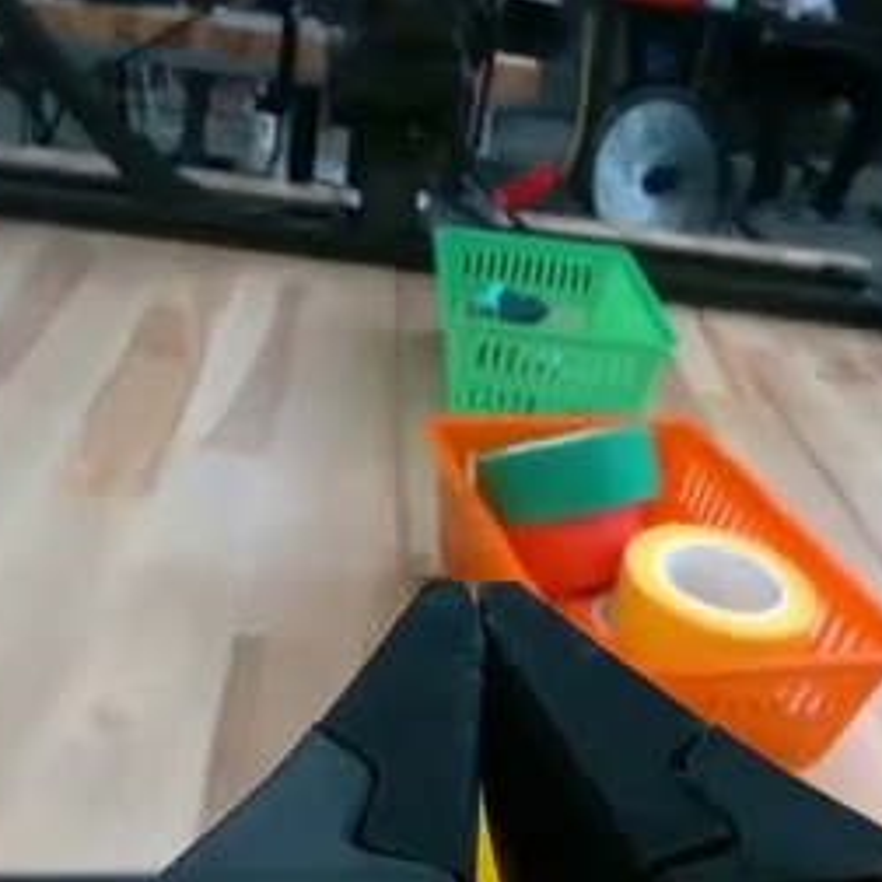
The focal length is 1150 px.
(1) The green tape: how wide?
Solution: ~2.8cm
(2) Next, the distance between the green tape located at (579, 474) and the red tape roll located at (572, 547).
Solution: ~2.5cm
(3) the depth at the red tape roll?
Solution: ~38.3cm
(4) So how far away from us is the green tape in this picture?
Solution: ~38.3cm
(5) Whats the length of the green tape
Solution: ~6.0cm
